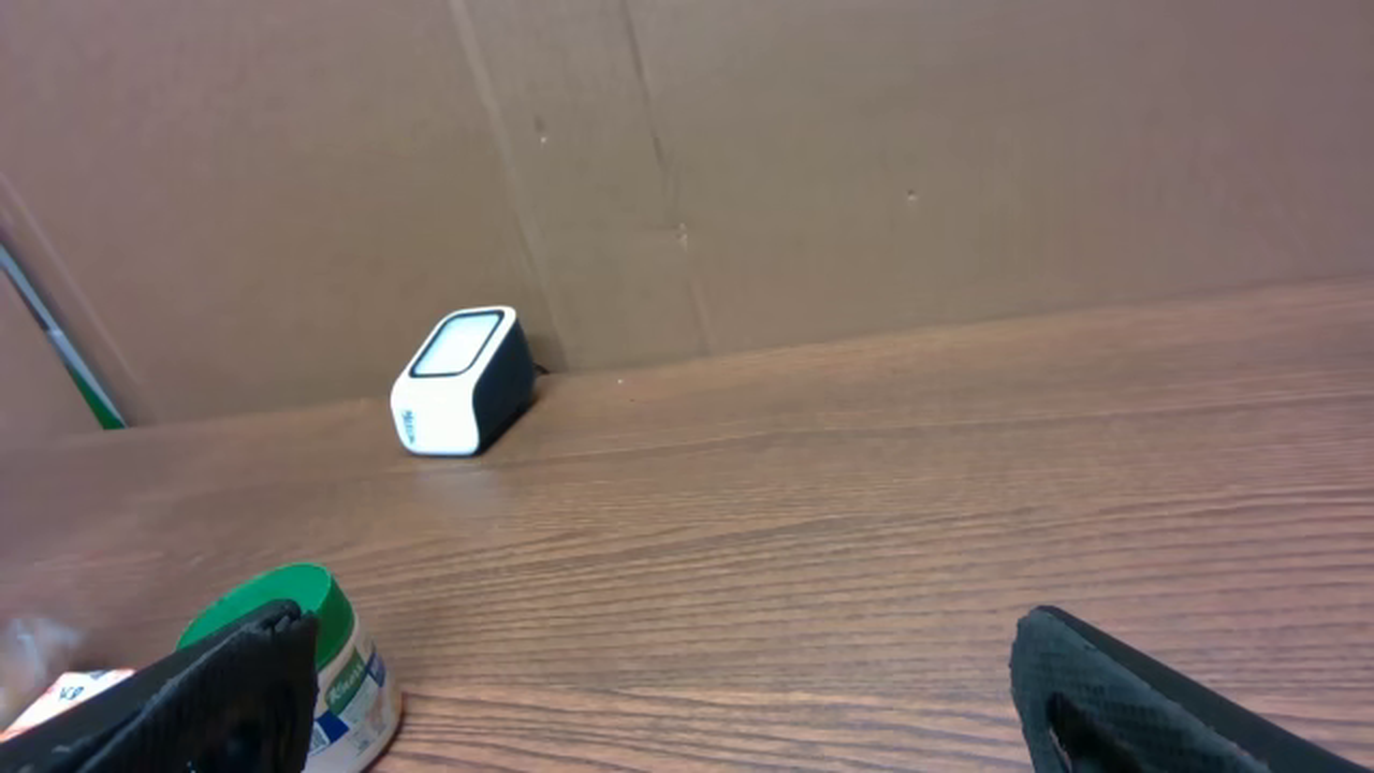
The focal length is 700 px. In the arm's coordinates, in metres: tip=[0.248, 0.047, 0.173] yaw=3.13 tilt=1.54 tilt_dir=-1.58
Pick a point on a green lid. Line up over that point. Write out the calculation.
Green lid: pixel (303, 582)
Spot straight below the gripper: below the picture
Gap right in the picture ≈ -0.201 m
Gap up in the picture ≈ 0.170 m
Picture right, in the arm's axes = (cos(yaw), sin(yaw)) = (cos(3.13), sin(3.13)) = (-1.000, 0.012)
Picture up, in the arm's axes = (-sin(yaw), cos(yaw)) = (-0.012, -1.000)
Move = gap right × picture right + gap up × picture up = -0.201 × (-1.000, 0.012) + 0.170 × (-0.012, -1.000) = (0.199, -0.172) m
Target = tip + move = (0.248, 0.047) + (0.199, -0.172) = (0.447, -0.125) m
Length of the move = √(0.199² + (-0.172)²) = 0.263 m
Lined up already (within 0.02 m)? 0.263 ≥ 0.02, so no
